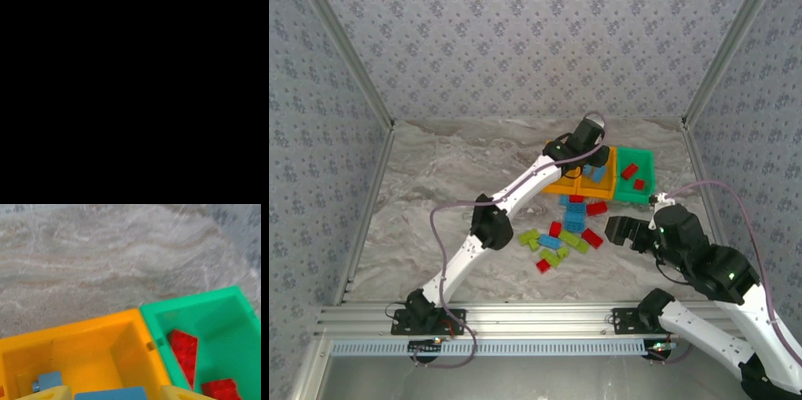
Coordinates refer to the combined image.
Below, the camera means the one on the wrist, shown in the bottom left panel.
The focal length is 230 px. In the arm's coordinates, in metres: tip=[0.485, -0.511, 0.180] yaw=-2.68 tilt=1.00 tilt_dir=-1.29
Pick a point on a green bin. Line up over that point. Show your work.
Green bin: at (225, 341)
Where the gripper would land: (115, 398)
Gap right in the picture: about 0.158 m
Gap up in the picture: about 0.084 m
Picture right, in the arm's axes = (cos(yaw), sin(yaw)) = (cos(-2.68), sin(-2.68)) = (-0.895, -0.445)
Picture up, in the arm's axes = (-sin(yaw), cos(yaw)) = (0.445, -0.895)
Move = gap right * picture right + gap up * picture up = 0.158 * (-0.895, -0.445) + 0.084 * (0.445, -0.895) = (-0.104, -0.145) m
Goal = tip + move = (0.485, -0.511) + (-0.104, -0.145) = (0.381, -0.656) m
Length of the move = sqrt((-0.104)^2 + (-0.145)^2) = 0.178 m
Lined up already (within 0.02 m)? 0.178 >= 0.02, so no
